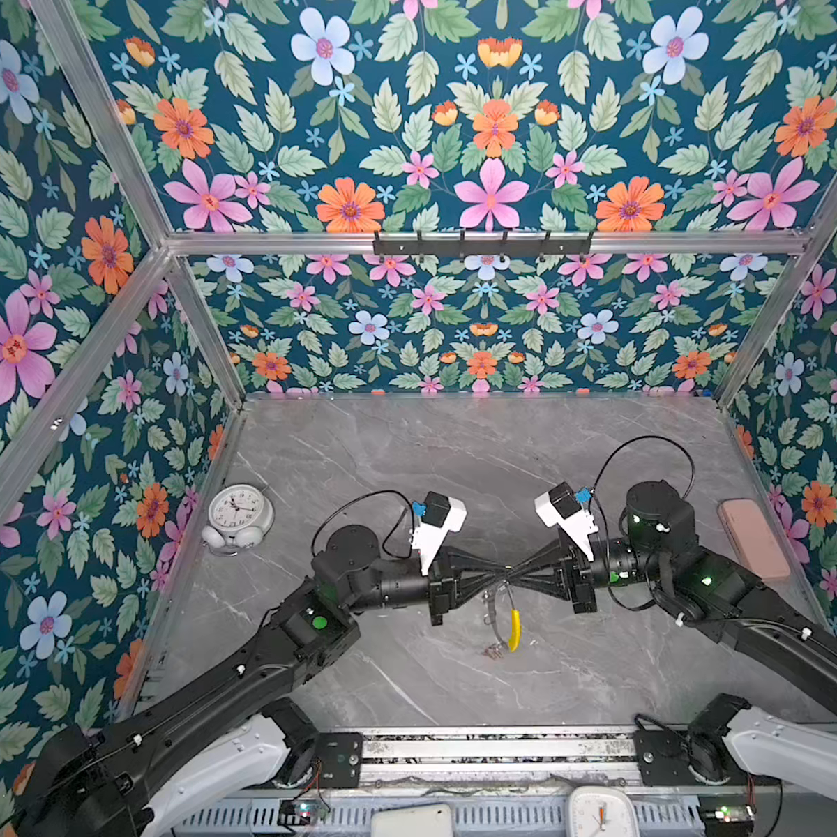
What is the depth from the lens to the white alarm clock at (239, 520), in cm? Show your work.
Edges: (227, 554), (251, 485)
Real size ≈ 13.7 cm
Size in pixels = √((251 - 227)² + (554 - 485)²) = 73 px
Focal length ≈ 510 px
Depth = focal length · real size / size in pixels = 510 · 13.7 / 73 = 95.7 cm
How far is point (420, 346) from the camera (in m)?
1.162
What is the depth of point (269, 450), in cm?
114.5
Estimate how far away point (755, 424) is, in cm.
116.2
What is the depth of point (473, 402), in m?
1.223
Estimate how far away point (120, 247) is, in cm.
85.8
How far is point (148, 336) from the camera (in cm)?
93.0
